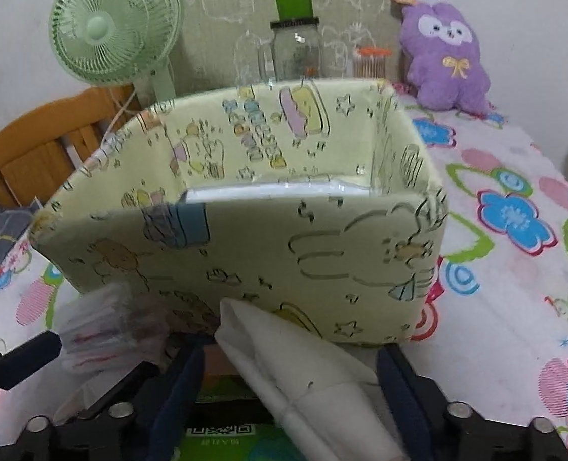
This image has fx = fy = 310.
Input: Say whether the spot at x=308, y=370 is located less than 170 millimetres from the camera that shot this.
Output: Yes
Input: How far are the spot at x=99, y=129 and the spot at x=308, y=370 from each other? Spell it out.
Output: Seven hundred eighty-one millimetres
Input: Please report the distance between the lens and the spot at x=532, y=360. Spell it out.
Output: One hundred twenty-five millimetres
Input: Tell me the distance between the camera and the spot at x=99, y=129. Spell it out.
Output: Six hundred forty-four millimetres
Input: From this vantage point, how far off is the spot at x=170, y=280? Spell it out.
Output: One hundred thirty-three millimetres
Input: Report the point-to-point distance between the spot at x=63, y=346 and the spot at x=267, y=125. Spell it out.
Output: Two hundred eleven millimetres
